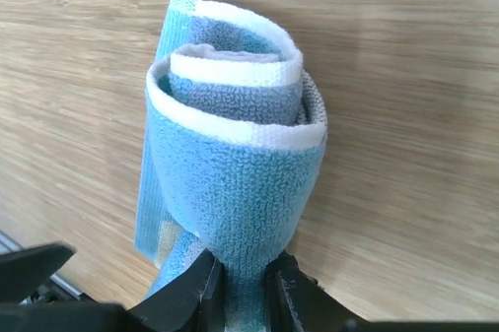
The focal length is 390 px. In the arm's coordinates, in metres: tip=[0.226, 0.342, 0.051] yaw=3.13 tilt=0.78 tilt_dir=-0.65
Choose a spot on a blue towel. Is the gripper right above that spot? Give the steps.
Blue towel: pixel (235, 141)
Where the gripper would land: (298, 216)
Offset right in the image ≈ 0.018 m, after correcting for the viewing angle (in raw pixels, the point is left of the landing spot)
Offset up in the image ≈ 0.053 m
Image right, in the arm's axes = (cos(yaw), sin(yaw)) = (cos(3.13), sin(3.13)) = (-1.000, 0.012)
Image up, in the arm's axes = (-sin(yaw), cos(yaw)) = (-0.012, -1.000)
Move = offset right × image right + offset up × image up = 0.018 × (-1.000, 0.012) + 0.053 × (-0.012, -1.000) = (-0.019, -0.053) m
New position = tip + move = (0.226, 0.342) + (-0.019, -0.053) = (0.207, 0.289) m
Length of the move = √((-0.019)² + (-0.053)²) = 0.056 m
Lined up (within 0.02 m)? 0.056 ≥ 0.02, so no
